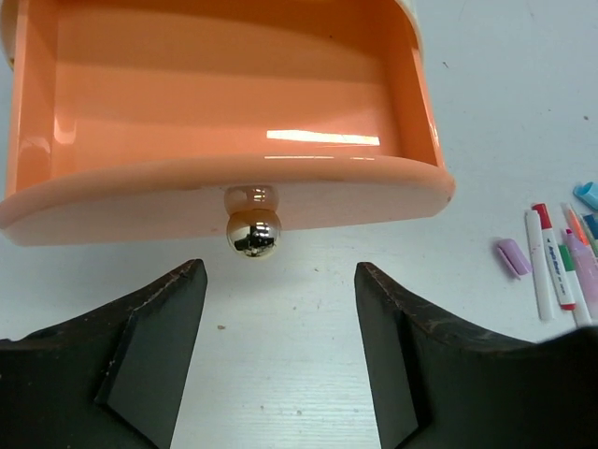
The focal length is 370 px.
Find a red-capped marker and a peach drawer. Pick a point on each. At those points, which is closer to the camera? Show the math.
Red-capped marker: pixel (553, 254), depth: about 41.6 cm
Peach drawer: pixel (166, 119), depth: about 18.6 cm
Compare the depths: 18.6 < 41.6
Answer: peach drawer
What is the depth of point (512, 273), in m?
0.405
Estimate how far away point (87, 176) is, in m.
0.118
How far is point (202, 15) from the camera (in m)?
0.199
